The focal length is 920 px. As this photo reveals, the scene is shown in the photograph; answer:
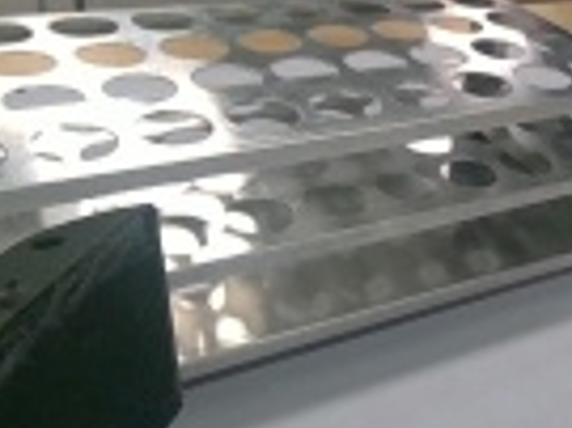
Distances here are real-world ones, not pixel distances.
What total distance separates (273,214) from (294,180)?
0.01m

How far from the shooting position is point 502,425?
9.91 inches

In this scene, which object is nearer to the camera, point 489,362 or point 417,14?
point 489,362

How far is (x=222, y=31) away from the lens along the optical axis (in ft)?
0.97

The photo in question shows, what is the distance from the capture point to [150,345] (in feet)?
0.29

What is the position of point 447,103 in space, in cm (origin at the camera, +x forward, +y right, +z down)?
(26.0, 4.6, -3.1)

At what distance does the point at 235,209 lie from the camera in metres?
0.25

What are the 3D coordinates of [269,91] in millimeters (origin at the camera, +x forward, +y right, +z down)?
(261, -3, -34)

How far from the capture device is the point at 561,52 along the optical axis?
11.81 inches

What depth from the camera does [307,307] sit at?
268 millimetres

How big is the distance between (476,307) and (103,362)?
23.1 cm

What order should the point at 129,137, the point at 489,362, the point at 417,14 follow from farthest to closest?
the point at 417,14
the point at 489,362
the point at 129,137

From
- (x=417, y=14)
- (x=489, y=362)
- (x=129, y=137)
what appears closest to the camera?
(x=129, y=137)

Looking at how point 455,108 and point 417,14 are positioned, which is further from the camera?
point 417,14

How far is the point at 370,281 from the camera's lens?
0.28m

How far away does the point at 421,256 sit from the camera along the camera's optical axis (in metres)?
0.28

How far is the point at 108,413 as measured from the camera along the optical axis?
0.08 meters

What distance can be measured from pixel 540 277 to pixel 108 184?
0.500ft

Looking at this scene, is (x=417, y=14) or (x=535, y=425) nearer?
(x=535, y=425)

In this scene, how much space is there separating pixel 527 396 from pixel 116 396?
0.20 m

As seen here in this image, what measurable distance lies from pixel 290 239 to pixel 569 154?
0.335ft

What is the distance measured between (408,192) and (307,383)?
2.42 inches

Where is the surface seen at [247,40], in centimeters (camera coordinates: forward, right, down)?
(29.1, -1.0, -5.3)
